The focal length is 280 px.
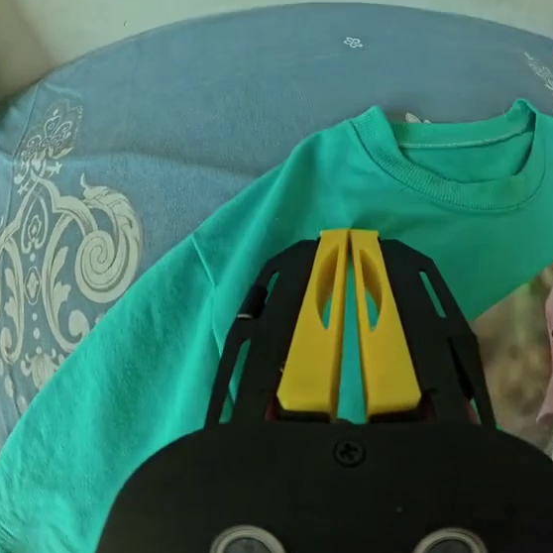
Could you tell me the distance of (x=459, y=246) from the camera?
7.27 inches

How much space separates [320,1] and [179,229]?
417 mm

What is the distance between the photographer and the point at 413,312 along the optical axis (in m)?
0.078

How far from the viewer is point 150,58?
280mm

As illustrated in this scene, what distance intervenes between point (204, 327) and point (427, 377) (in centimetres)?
14.1

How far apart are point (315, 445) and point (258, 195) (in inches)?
6.86

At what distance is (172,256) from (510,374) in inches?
10.43

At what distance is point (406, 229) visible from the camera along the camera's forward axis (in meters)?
0.192

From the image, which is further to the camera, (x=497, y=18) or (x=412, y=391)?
(x=497, y=18)

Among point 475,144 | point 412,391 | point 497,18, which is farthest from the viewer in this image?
point 497,18

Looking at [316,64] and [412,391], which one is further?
[316,64]

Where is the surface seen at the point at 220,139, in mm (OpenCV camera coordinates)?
(-55, -120, 232)

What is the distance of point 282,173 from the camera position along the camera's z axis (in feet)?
0.648

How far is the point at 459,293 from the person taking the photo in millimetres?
175

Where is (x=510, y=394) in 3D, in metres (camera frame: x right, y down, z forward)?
(0.171, 0.100, 0.152)

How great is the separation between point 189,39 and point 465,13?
1.768ft

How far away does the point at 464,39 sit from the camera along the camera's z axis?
10.78 inches

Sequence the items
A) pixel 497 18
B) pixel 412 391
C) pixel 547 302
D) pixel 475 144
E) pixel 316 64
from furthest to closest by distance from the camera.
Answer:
1. pixel 497 18
2. pixel 316 64
3. pixel 475 144
4. pixel 547 302
5. pixel 412 391

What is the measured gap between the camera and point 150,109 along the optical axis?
9.92 inches

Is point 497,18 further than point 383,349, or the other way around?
point 497,18

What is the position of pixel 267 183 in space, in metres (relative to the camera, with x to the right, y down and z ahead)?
(-0.009, -0.068, 0.201)

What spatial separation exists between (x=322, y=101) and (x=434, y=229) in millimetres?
166

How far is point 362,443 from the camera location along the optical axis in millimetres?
51
